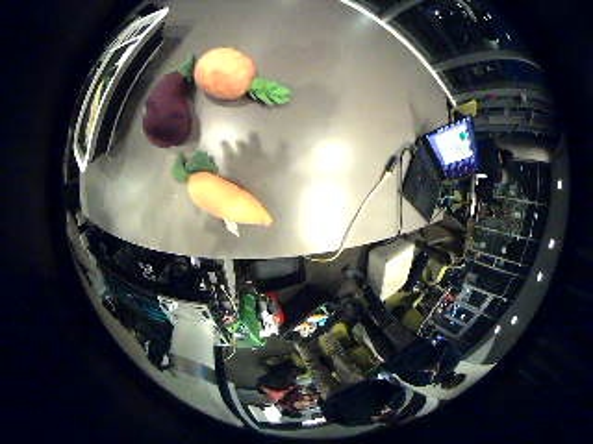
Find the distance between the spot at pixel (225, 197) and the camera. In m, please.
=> It's 0.19m away.
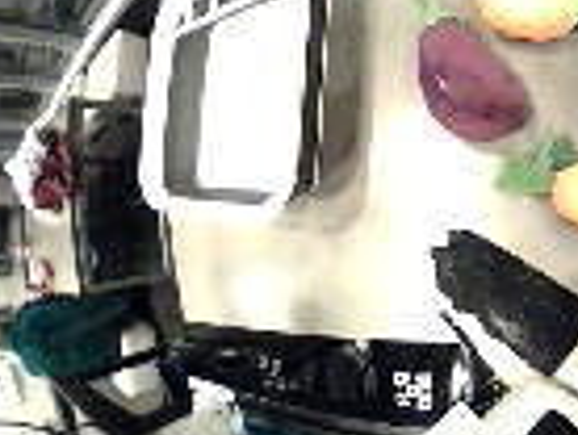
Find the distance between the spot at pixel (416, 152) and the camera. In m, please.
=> It's 0.35m away.
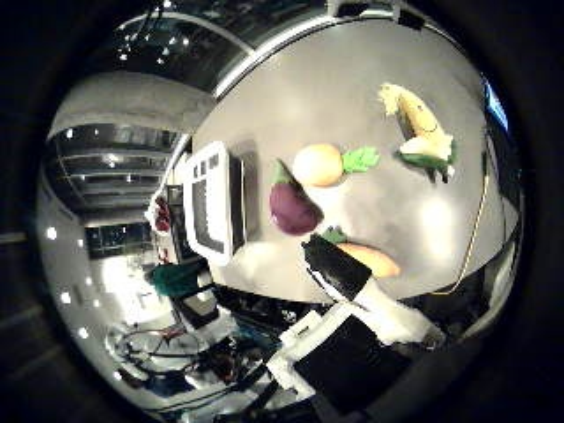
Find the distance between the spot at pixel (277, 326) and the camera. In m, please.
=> It's 0.35m away.
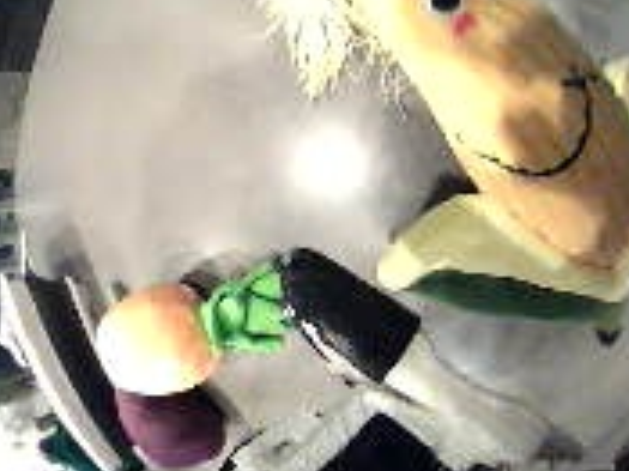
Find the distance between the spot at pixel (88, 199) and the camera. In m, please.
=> It's 0.27m away.
